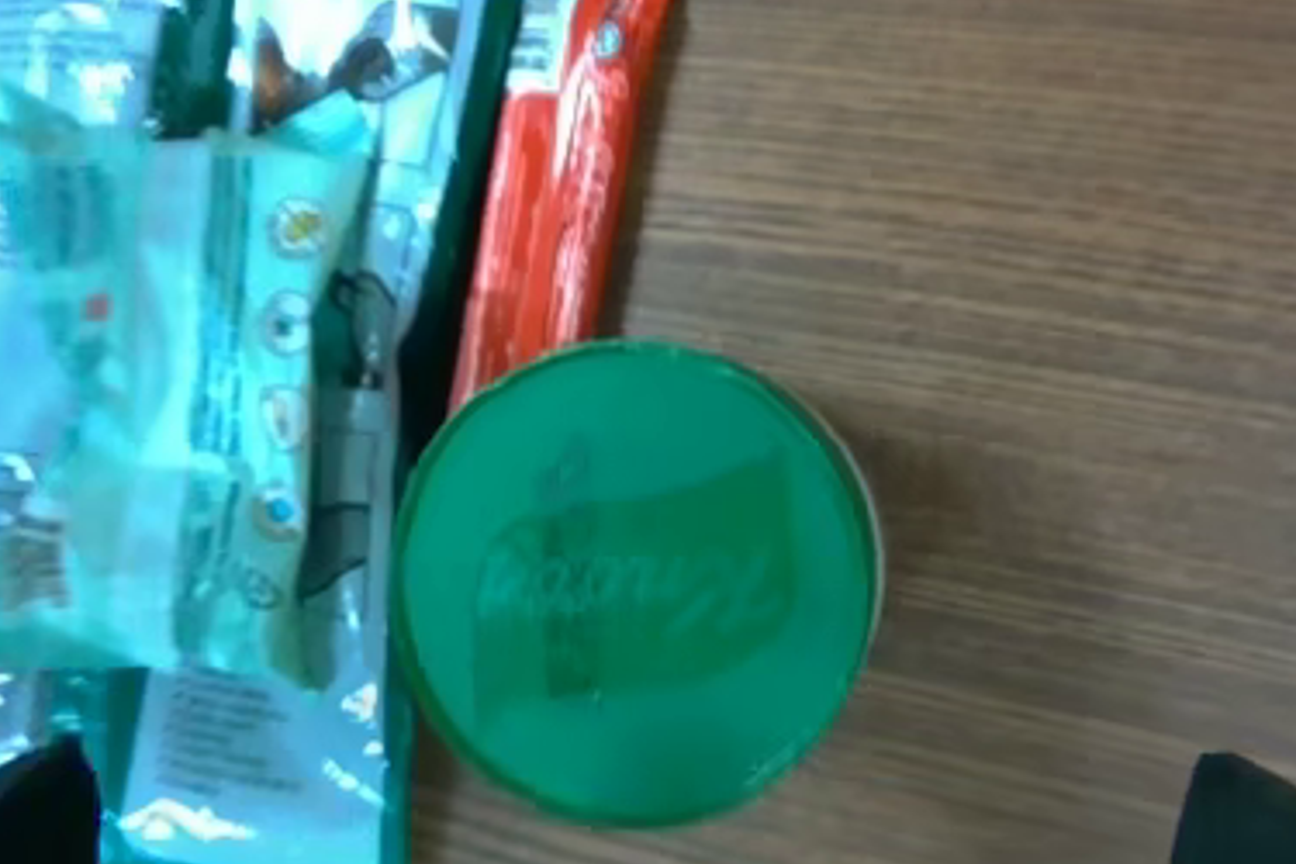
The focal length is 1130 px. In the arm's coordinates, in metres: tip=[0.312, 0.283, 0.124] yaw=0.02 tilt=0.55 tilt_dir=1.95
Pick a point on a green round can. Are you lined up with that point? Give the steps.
Green round can: at (634, 533)
Where the gripper would land: (720, 695)
Offset right in the image ≈ -0.012 m
Offset up in the image ≈ 0.020 m
Image right, in the arm's axes = (cos(yaw), sin(yaw)) = (cos(0.02), sin(0.02)) = (1.000, 0.020)
Image up, in the arm's axes = (-sin(yaw), cos(yaw)) = (-0.020, 1.000)
Move = offset right × image right + offset up × image up = -0.012 × (1.000, 0.020) + 0.020 × (-0.020, 1.000) = (-0.012, 0.020) m
Goal = tip + move = (0.312, 0.283) + (-0.012, 0.020) = (0.300, 0.303) m
Distance to move = √((-0.012)² + 0.020²) = 0.023 m
Lined up (within 0.02 m)? 0.023 ≥ 0.02, so no
